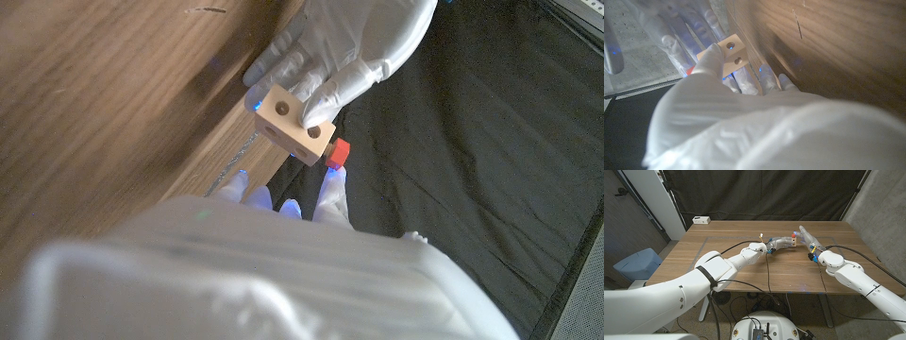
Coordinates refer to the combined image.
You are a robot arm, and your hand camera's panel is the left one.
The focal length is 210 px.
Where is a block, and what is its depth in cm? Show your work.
Position in the image: (295, 123)
Opposite edges: (262, 103), (325, 150)
Span in pixels = √((325 − 262)² + (150 − 103)²) = 79 px
Actual span ≈ 6.0 cm
Distance from the camera = focal length × actual span ÷ span in pixels = 210 × 6.0 ÷ 79 = 15.9 cm
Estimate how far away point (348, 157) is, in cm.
62.8
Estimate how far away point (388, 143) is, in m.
0.641
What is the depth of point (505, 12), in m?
0.740
